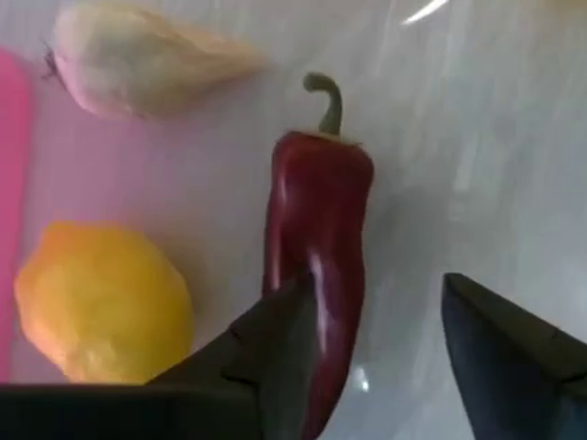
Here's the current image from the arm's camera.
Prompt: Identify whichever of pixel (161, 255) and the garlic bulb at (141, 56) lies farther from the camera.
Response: pixel (161, 255)

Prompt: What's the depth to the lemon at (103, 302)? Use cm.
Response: 14.4 cm

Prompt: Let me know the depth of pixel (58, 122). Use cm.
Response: 18.3 cm

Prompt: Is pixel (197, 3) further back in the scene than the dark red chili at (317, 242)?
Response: yep

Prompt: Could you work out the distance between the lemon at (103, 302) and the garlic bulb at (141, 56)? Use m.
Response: 0.076 m

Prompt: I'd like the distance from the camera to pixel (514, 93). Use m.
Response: 0.158 m

